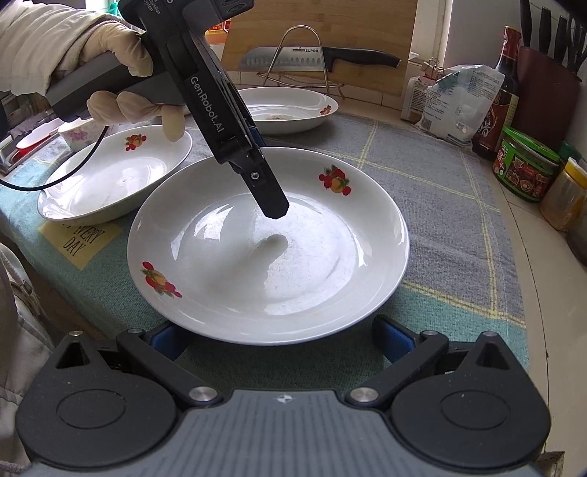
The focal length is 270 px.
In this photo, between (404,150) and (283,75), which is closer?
(404,150)

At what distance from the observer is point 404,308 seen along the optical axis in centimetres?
15.6

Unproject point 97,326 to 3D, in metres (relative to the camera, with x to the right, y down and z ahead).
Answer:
(-0.121, 0.048, 0.143)

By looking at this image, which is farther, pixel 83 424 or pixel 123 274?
pixel 123 274

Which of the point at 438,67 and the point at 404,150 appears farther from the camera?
the point at 438,67

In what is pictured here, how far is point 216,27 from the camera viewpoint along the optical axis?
1.509 ft

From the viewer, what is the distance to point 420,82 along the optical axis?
364 millimetres

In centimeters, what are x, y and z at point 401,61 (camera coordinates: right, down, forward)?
(19.0, -30.7, 33.1)

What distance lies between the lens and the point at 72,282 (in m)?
0.16

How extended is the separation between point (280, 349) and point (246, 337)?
3.8 cm

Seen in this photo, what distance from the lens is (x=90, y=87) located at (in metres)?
0.12

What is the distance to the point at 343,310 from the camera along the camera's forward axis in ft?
0.41

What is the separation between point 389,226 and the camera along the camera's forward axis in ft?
0.52

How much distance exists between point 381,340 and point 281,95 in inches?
16.00

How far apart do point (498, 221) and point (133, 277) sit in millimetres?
321

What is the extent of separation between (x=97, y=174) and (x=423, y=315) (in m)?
0.35

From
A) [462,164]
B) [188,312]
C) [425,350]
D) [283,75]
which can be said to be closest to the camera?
[425,350]

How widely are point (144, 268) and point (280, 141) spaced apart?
0.23 m

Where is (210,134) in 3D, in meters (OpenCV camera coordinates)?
(-0.036, -0.057, 0.120)

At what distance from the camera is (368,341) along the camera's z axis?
139 mm

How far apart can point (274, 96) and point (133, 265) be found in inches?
14.77

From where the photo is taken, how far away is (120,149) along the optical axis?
277 millimetres

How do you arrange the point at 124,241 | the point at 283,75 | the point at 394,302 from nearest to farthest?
the point at 394,302 < the point at 124,241 < the point at 283,75
